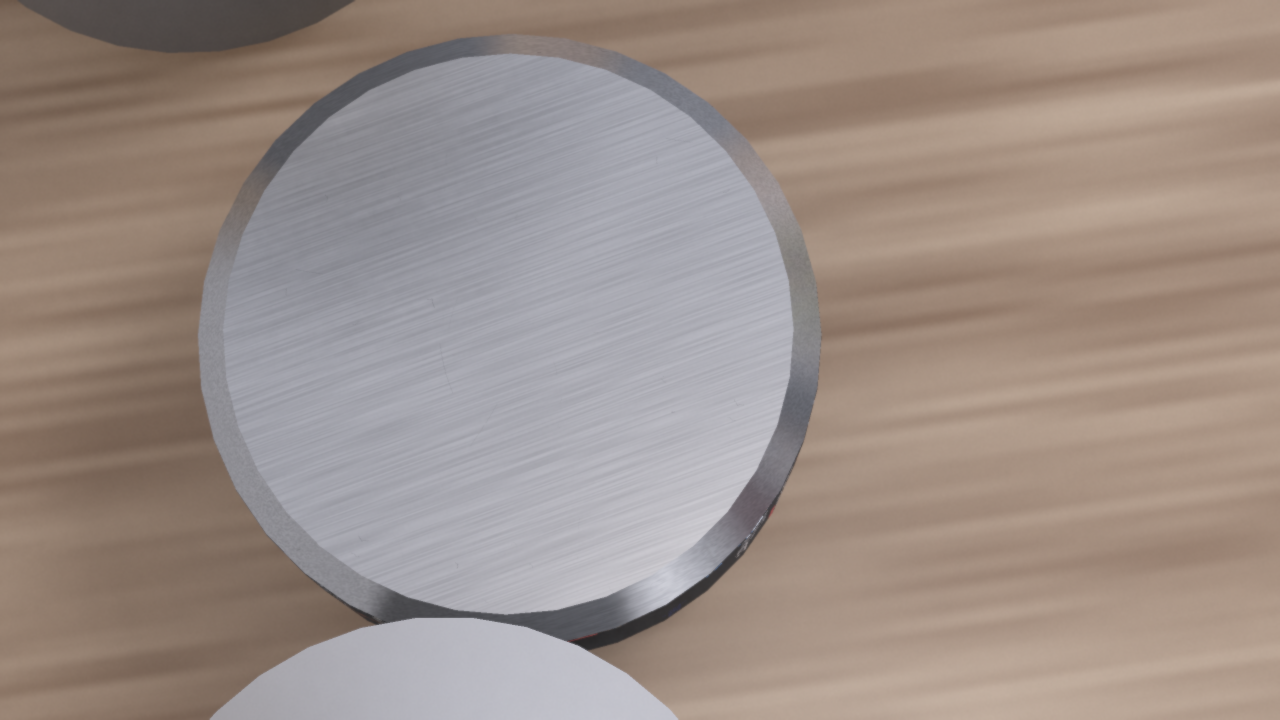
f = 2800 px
**Question:** From the can at 511,340, how far is the spot at pixel 526,570?
**Answer:** approx. 3.1 cm

**Question:** i need the depth for the can at 511,340
**Answer:** approx. 37.7 cm

**Question:** distance the spot at pixel 699,655 and the spot at pixel 734,492
**Answer:** approx. 4.0 cm

**Question:** Find the distance between the spot at pixel 457,490 and the camera.
**Answer:** approx. 37.4 cm

**Question:** Along the viewing direction, how far away is the spot at pixel 526,570?
**Answer:** approx. 37.2 cm

